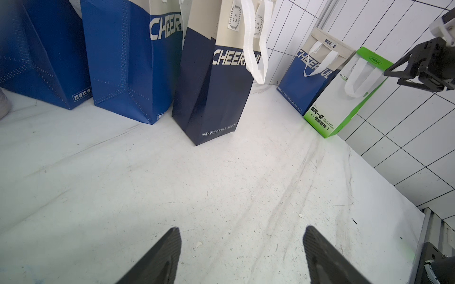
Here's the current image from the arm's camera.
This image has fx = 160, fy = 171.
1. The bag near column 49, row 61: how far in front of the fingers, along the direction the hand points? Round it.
8 in
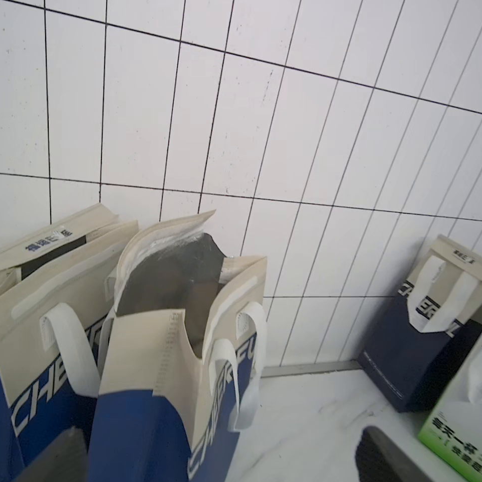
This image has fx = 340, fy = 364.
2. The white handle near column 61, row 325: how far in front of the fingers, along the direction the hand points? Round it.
6 in
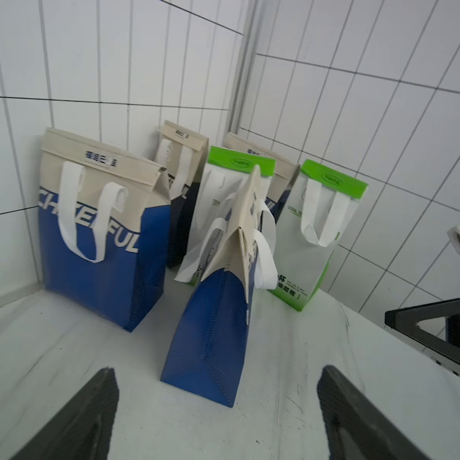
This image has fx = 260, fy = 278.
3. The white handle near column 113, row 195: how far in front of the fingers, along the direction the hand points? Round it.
11 in
